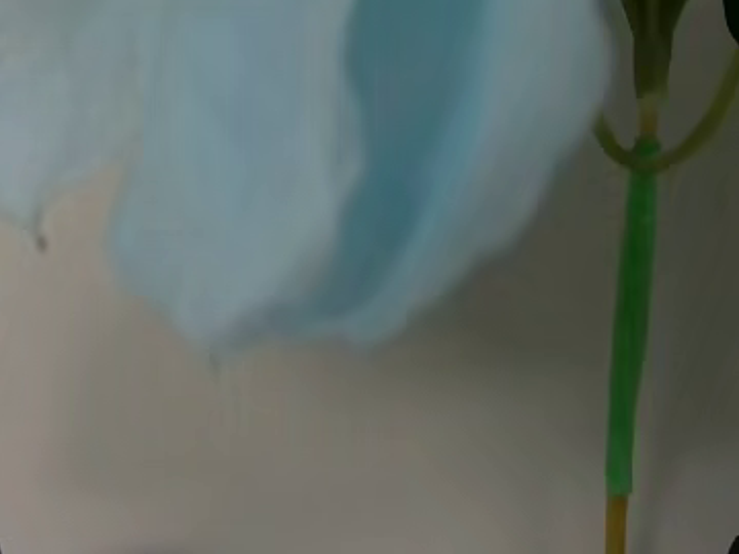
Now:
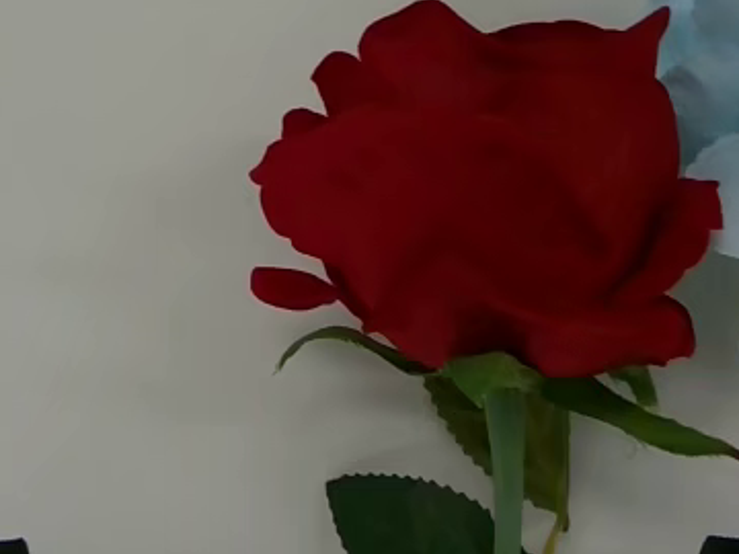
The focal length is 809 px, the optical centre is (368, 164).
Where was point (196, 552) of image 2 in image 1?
[446, 463]
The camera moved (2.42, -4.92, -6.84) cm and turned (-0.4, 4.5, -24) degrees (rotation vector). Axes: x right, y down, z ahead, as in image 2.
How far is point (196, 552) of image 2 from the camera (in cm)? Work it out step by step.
Same point in image 1: (446, 463)
Lens distortion: small
Corrected for the turn = (446, 463) rotated by (0.4, -4.5, 24) degrees = (257, 450)
Disparity in y = 450 - 552 = -102 px
Pixels from centre = 450 - 164 = 286 px
Depth = (focal length × move down - pixels from centre × move ahead) / disparity = (809 × (-4.92) - 286 × (-6.84)) / (-102) = (-3980.28 - (-1956.24)) / (-102) = -2024.04 / (-102) = 19.8 cm
